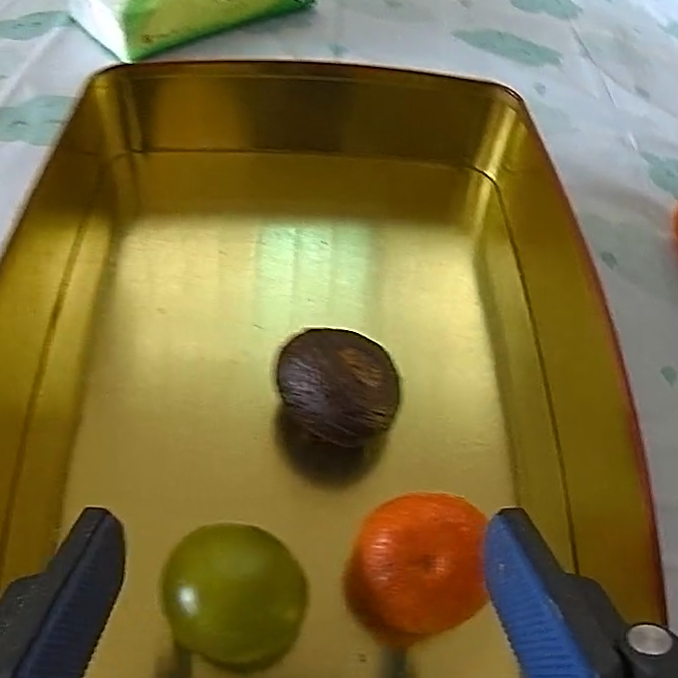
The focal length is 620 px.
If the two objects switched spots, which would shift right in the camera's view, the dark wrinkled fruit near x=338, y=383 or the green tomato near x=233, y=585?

The green tomato.

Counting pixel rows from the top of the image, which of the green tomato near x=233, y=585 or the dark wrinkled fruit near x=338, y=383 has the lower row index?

The dark wrinkled fruit.

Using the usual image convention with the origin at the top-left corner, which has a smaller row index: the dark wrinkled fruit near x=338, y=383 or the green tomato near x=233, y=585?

The dark wrinkled fruit.

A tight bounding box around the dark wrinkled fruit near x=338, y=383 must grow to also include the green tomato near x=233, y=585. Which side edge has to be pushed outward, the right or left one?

Left.

